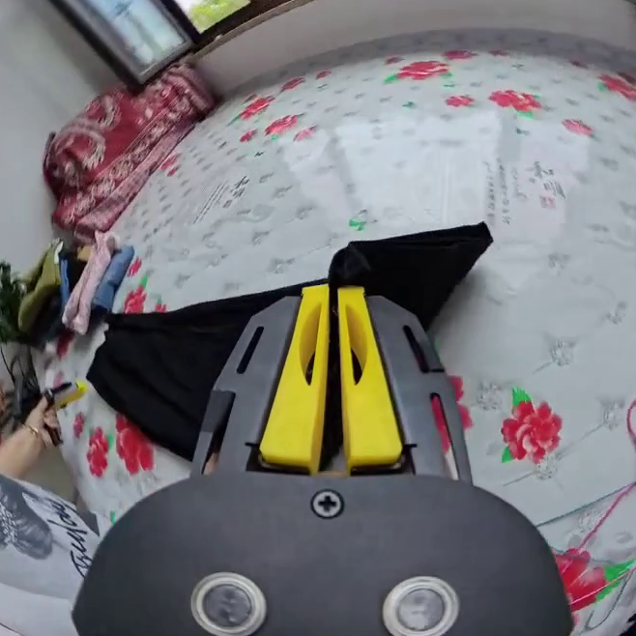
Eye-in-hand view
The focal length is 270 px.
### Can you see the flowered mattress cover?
yes

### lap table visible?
no

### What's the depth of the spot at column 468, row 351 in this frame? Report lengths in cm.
36.2 cm

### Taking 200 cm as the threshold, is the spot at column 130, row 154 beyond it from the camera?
no

